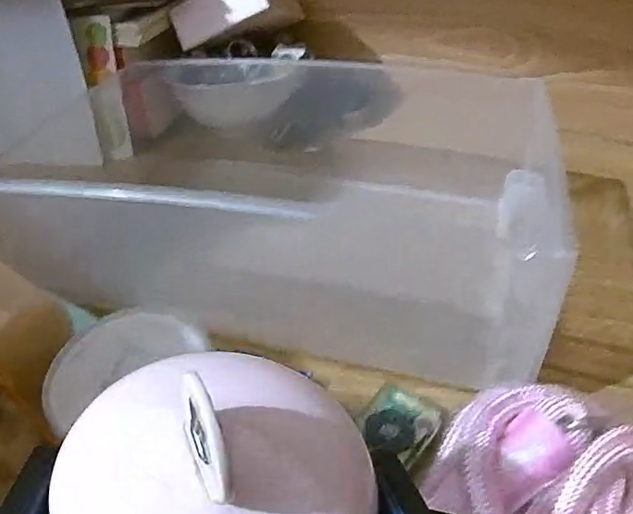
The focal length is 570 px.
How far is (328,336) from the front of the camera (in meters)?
0.231

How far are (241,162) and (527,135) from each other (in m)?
0.184

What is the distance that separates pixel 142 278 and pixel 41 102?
0.220 m

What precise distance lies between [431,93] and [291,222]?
15.6 cm

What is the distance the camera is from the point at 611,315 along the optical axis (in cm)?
25.0

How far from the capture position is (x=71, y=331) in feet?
0.715

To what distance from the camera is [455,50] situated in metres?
0.400

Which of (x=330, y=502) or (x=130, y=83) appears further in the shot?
(x=130, y=83)

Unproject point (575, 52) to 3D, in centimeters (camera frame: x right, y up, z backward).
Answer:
(19.3, 15.1, -37.1)

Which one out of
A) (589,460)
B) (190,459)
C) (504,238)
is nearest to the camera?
(190,459)

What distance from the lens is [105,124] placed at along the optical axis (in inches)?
13.16

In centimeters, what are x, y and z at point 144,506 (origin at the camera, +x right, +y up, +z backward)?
(-2.5, -3.8, -7.8)

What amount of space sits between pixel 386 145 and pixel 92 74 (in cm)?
20.8

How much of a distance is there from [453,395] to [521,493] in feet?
0.234

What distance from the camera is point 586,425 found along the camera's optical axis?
0.518ft

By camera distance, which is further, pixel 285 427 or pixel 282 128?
pixel 282 128

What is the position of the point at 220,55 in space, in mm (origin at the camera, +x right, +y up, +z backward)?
(-63, 144, -383)

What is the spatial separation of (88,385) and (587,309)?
8.85 inches

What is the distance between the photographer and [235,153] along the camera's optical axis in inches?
14.67

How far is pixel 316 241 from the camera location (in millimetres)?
198

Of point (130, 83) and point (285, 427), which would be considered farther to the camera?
point (130, 83)

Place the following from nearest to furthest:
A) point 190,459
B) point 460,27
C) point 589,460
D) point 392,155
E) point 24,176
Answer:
point 190,459, point 589,460, point 24,176, point 392,155, point 460,27

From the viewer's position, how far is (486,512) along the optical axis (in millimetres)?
145
